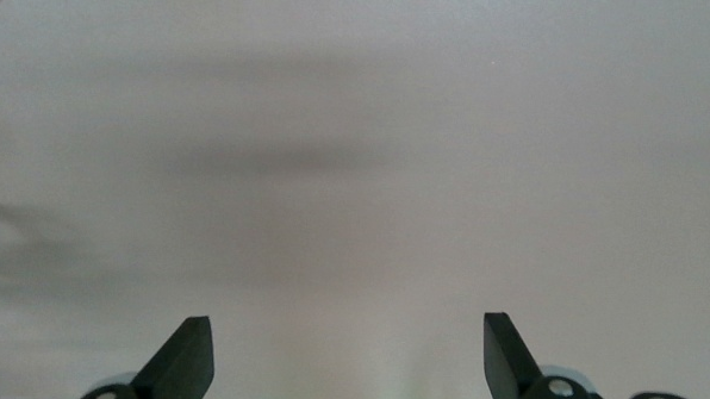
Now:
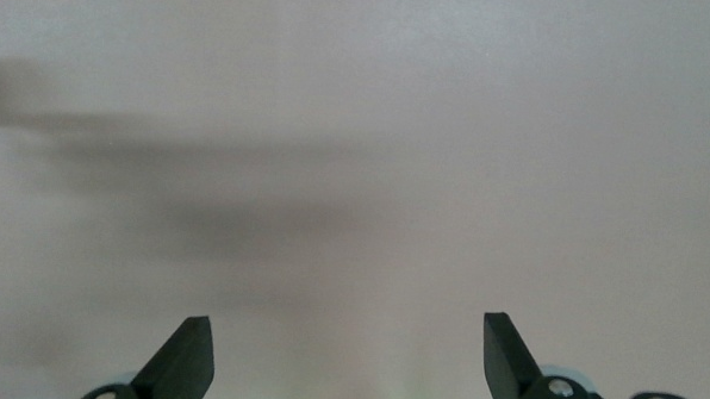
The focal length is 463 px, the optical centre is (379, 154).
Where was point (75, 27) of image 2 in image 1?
[8, 38]
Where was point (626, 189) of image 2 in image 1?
[642, 210]
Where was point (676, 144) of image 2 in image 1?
[701, 161]
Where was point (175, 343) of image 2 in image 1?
on the gripper
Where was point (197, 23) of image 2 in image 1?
[151, 31]
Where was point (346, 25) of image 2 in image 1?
[326, 32]
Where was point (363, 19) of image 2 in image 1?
[347, 24]
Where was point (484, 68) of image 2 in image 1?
[488, 79]
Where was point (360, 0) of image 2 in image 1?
[342, 2]
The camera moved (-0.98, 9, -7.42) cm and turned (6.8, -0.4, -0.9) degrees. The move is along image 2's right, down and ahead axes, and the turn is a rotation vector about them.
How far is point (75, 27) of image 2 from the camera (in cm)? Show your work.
Match in image 1: (8, 38)
Lens distortion: small
Corrected for the turn = (8, 38) rotated by (-6.8, 0.4, 0.9) degrees = (23, 90)
Shift in y = 90 − 27 = 63 px
Pixels from centre = 90 − 154 = -64 px
Depth = (focal length × move down − pixels from centre × move ahead) ÷ shift = (463 × 9 − (-64) × (-7.42)) ÷ 63 = (4167 − 474.88) ÷ 63 = 3692.12 ÷ 63 = 58.6 cm
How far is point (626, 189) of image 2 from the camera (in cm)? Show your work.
Match in image 1: (642, 210)
Lens distortion: small
Corrected for the turn = (642, 210) rotated by (-6.8, 0.4, 0.9) degrees = (651, 271)
Shift in y = 271 − 189 = 82 px
Pixels from centre = 271 − 154 = 117 px
Depth = (focal length × move down − pixels from centre × move ahead) ÷ shift = (463 × 9 − 117 × (-7.42)) ÷ 82 = (4167 − (-868.14)) ÷ 82 = 5035.14 ÷ 82 = 61.4 cm
